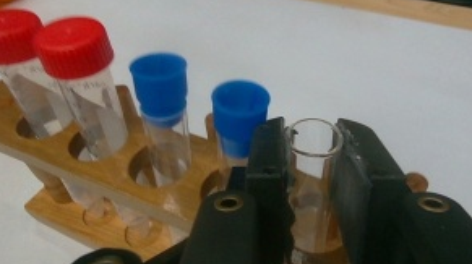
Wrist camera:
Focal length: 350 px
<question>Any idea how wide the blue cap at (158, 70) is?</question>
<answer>1.5 cm</answer>
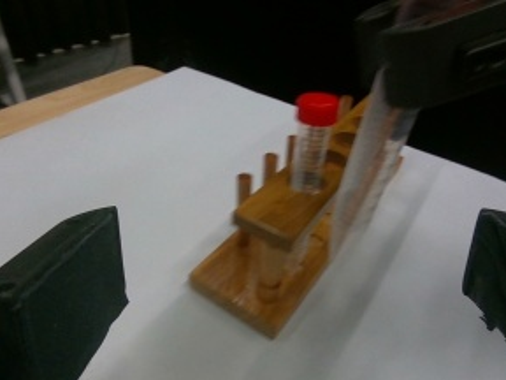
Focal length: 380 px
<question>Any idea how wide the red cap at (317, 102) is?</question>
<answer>1.9 cm</answer>
